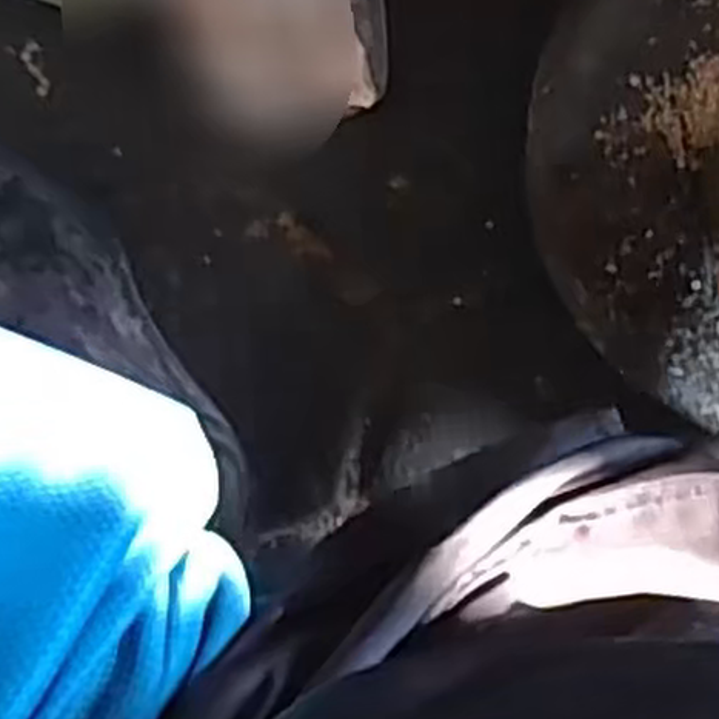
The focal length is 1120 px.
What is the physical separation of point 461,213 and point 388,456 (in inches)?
5.53

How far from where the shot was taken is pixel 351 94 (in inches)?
23.71

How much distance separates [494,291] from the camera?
0.621 metres

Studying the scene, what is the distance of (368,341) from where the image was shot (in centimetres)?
62.7

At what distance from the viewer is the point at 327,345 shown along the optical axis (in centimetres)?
62.8

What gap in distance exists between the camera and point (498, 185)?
24.32 inches

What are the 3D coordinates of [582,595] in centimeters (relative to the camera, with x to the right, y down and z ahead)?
(7.5, 7.9, 37.5)

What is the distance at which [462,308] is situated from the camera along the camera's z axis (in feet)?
2.042

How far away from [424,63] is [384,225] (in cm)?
9.2

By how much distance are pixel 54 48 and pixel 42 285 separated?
0.144m

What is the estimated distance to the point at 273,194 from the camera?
0.623 meters

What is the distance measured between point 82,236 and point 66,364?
219 mm

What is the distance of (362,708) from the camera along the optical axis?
0.259 meters

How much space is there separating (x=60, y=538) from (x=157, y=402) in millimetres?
60

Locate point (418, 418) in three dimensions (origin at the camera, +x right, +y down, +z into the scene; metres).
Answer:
(0.034, 0.032, 0.630)

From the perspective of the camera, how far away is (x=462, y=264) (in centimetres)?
61.9

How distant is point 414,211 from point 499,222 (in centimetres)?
4.8

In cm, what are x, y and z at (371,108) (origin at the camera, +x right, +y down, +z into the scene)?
(0.7, -13.7, 60.8)
